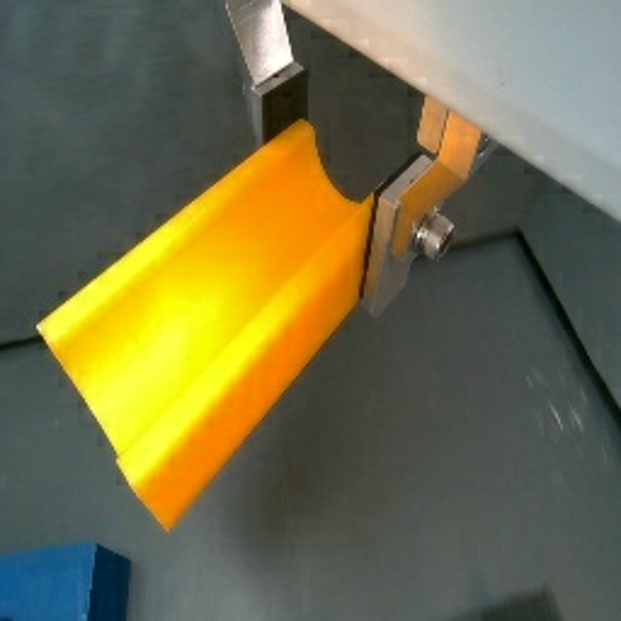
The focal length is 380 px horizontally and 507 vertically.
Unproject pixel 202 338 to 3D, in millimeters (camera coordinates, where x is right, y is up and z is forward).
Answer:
(-27, -5, 102)

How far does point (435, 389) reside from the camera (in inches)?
11.46

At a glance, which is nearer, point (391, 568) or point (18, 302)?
point (391, 568)

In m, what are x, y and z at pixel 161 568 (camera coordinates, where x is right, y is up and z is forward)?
(-0.089, -0.120, 0.236)

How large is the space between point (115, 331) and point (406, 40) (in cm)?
8.4

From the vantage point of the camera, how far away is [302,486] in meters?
0.259

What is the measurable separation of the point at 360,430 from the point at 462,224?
0.564 ft

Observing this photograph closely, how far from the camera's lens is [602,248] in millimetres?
302

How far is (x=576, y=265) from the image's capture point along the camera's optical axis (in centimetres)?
31.3

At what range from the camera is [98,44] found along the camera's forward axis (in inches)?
10.41

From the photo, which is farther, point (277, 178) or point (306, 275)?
point (277, 178)

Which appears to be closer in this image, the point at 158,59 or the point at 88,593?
the point at 88,593

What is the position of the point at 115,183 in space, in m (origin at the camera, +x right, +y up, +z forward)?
(-0.141, 0.073, 0.283)

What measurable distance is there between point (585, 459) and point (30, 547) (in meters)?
0.379

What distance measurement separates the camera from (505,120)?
0.215ft

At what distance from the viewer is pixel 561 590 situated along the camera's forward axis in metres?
0.235

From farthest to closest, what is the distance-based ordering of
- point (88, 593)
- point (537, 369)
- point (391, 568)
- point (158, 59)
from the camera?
point (537, 369) → point (158, 59) → point (391, 568) → point (88, 593)

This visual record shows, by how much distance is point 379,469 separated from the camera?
265mm

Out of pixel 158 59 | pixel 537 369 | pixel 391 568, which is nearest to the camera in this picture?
pixel 391 568

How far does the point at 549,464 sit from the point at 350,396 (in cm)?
14.5

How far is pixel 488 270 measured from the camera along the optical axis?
1.120ft

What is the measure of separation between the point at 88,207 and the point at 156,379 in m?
0.236

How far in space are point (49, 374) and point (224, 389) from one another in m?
0.266
